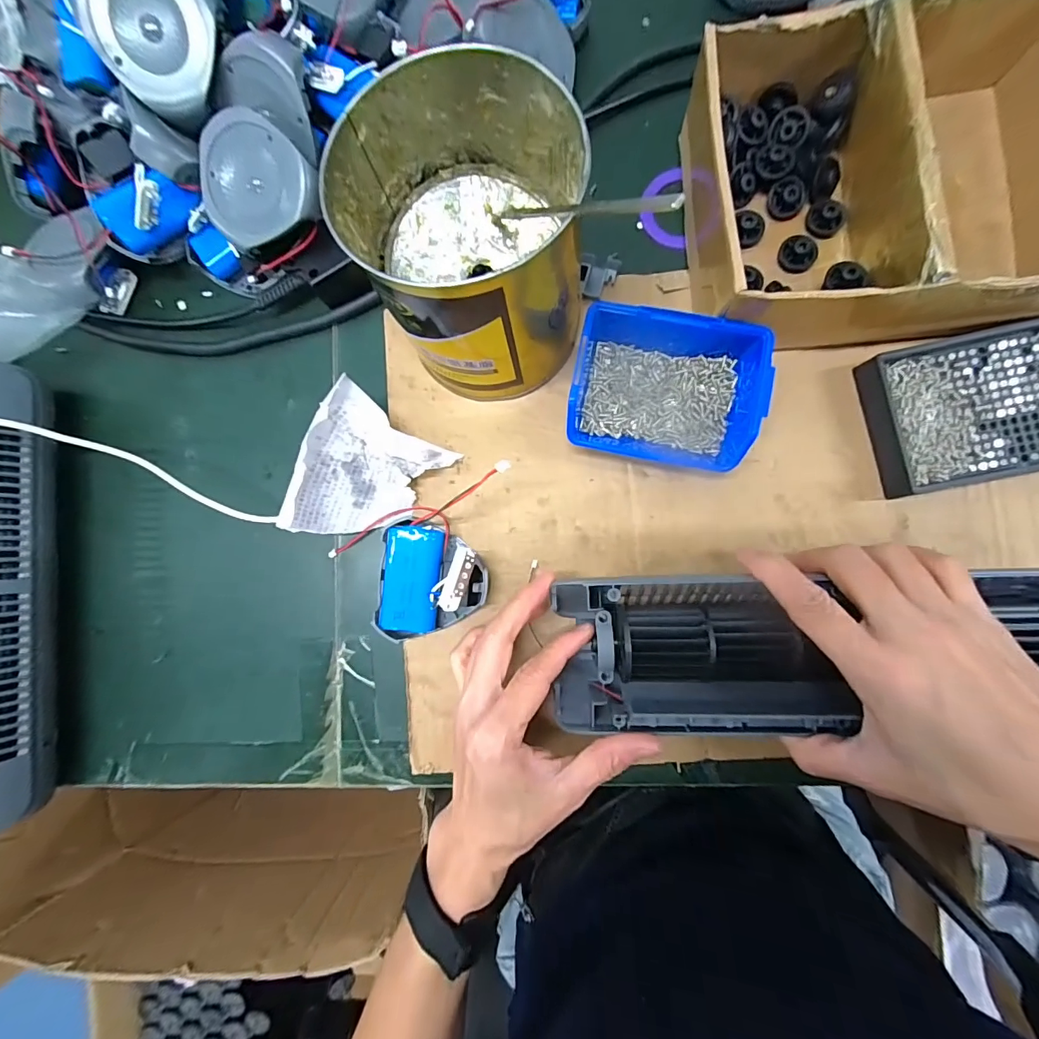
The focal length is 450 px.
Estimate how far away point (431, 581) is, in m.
0.263
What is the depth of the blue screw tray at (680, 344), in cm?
28.3
